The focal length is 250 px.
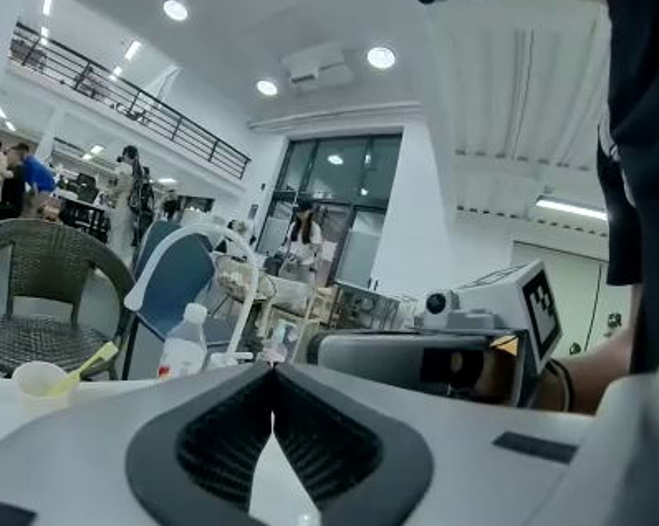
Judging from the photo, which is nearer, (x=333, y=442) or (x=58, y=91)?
(x=333, y=442)

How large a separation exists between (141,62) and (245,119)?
10.756 ft

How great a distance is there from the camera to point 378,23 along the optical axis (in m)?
3.138

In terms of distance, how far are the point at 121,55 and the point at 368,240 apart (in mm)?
6784

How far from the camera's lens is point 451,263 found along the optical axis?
419.7 centimetres

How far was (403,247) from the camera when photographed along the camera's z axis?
4.563 meters

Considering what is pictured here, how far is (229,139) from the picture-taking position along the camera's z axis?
6.017m

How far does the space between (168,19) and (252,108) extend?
10.830ft

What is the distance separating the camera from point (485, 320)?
0.156 meters

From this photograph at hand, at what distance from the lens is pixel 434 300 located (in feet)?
0.677

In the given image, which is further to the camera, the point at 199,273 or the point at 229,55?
the point at 229,55

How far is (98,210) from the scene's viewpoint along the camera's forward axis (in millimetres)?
2397

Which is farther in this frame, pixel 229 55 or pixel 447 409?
pixel 229 55

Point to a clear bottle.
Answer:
[182, 344]

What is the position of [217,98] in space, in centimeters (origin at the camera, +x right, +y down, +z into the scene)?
(-277.2, -437.9, 530.4)

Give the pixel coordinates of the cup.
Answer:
(45,379)

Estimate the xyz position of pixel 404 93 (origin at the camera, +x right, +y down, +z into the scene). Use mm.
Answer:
(1731, -3455, 4636)

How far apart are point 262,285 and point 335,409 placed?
1942mm

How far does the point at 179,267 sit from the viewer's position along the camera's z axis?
103.6 cm
